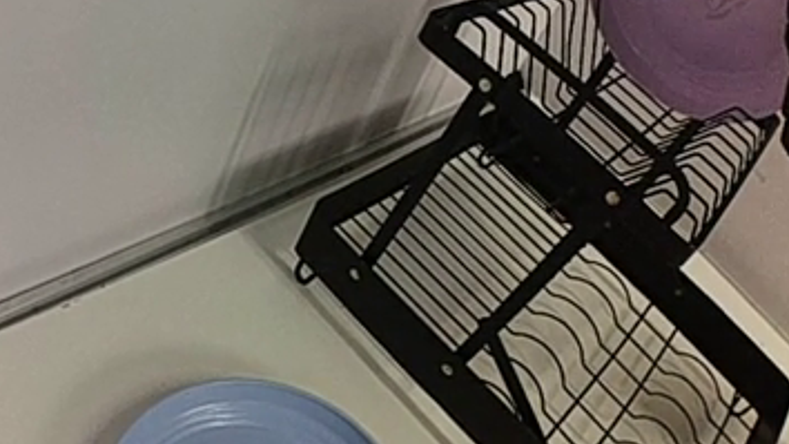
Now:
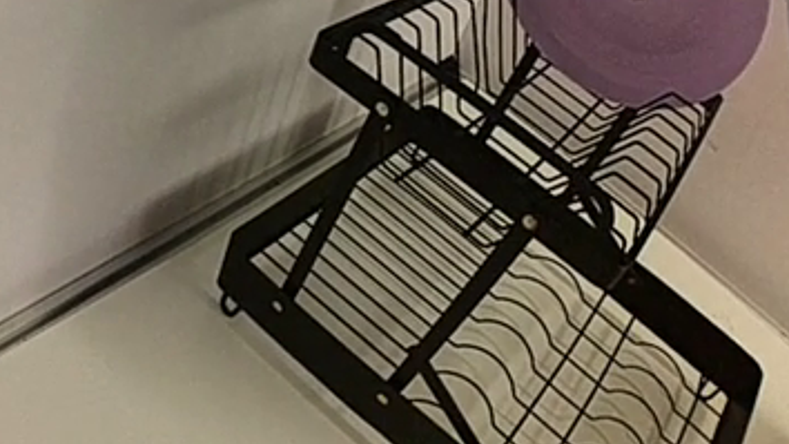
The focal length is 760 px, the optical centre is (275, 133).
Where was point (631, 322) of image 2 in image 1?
[674, 333]
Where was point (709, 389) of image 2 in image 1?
[742, 405]
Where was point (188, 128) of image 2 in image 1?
[282, 100]
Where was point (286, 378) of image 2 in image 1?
[352, 347]
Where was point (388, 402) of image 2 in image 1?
[453, 373]
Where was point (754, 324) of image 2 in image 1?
[787, 352]
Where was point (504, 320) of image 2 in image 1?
[558, 315]
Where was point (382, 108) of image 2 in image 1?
[485, 84]
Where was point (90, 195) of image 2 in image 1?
[186, 151]
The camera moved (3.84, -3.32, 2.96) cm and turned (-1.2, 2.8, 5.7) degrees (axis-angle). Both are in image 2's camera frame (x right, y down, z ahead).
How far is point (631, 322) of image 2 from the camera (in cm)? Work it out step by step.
Match in image 1: (674, 333)
Lens distortion: too large to triangulate
Depth by eye ~ 62.9 cm
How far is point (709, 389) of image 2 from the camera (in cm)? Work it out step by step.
Match in image 1: (742, 405)
Lens distortion: too large to triangulate
Depth by eye ~ 59.2 cm
